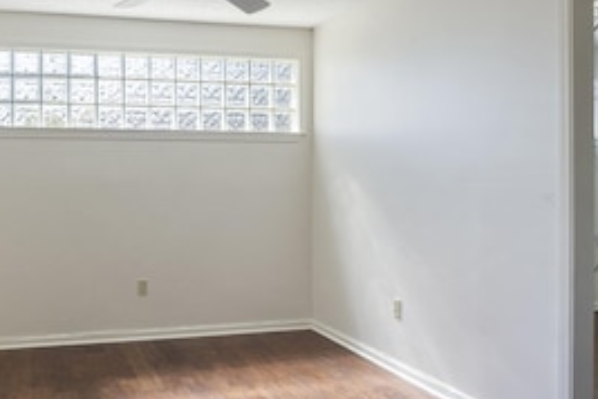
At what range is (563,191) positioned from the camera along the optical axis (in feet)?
9.72

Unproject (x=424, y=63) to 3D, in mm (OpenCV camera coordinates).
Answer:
(712, -820, 3886)

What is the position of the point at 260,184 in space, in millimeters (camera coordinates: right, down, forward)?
(-344, -127, 5099)

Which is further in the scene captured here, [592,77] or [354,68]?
[354,68]

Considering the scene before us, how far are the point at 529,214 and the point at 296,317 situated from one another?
8.40ft

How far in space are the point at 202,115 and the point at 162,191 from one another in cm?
71

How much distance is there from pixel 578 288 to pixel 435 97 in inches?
52.7

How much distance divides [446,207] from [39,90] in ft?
9.79

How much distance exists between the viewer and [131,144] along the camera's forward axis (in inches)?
183

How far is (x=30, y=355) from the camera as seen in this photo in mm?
4193

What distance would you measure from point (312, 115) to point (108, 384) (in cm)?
271

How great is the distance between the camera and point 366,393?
3.79m

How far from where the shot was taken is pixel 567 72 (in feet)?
9.56

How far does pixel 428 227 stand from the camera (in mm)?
3888

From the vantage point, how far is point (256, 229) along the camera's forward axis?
5.09 meters

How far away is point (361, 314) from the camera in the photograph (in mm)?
4605

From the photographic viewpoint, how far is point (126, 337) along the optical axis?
15.4ft

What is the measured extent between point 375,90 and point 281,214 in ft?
4.40

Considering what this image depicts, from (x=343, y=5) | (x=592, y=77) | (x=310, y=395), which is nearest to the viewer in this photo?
(x=592, y=77)

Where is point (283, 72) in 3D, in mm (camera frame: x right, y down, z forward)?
(-167, -1079, 5290)

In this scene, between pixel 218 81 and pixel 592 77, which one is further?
pixel 218 81

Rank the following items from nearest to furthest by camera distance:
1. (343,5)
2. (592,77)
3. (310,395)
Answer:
(592,77), (310,395), (343,5)
